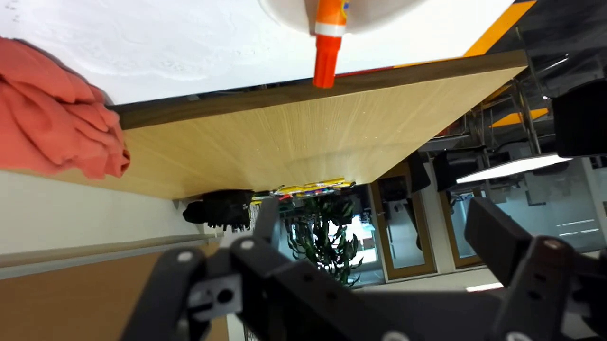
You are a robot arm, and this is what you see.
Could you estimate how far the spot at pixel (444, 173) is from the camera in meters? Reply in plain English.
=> 3.80 meters or so.
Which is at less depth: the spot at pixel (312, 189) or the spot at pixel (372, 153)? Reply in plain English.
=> Pretty sure it's the spot at pixel (372, 153).
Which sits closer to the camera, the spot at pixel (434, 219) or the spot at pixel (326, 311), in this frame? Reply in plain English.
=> That's the spot at pixel (326, 311).
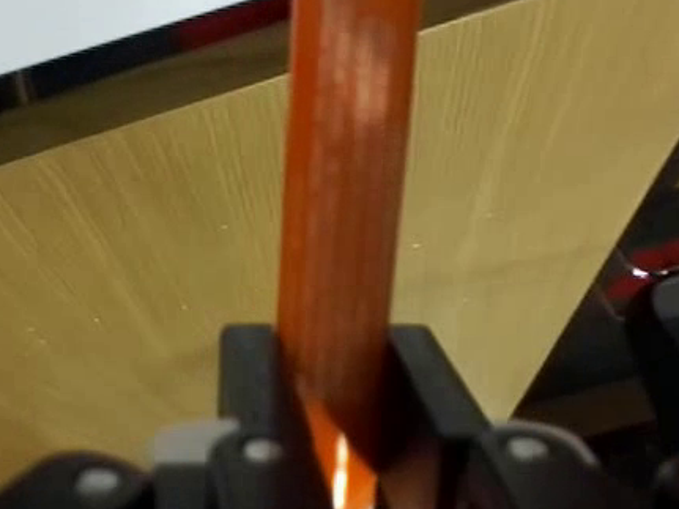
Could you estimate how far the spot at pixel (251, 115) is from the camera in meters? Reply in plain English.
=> 0.61 meters or so.
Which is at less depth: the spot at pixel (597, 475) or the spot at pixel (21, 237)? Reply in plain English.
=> Pretty sure it's the spot at pixel (597, 475).
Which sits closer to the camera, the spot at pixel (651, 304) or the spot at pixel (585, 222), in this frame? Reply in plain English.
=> That's the spot at pixel (585, 222).
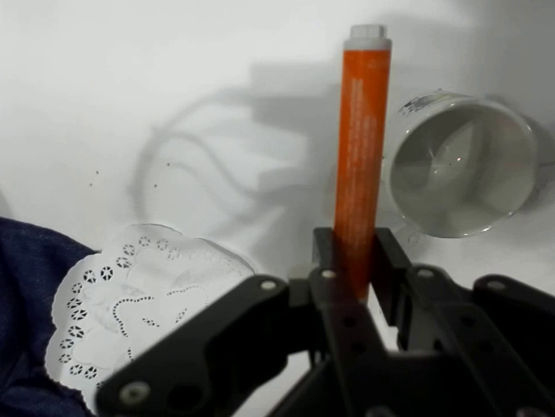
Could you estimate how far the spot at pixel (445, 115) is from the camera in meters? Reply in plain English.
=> 0.34 meters or so.
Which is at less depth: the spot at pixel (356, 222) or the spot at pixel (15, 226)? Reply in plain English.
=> Pretty sure it's the spot at pixel (356, 222).
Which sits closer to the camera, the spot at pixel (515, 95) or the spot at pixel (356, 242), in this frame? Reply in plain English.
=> That's the spot at pixel (356, 242).
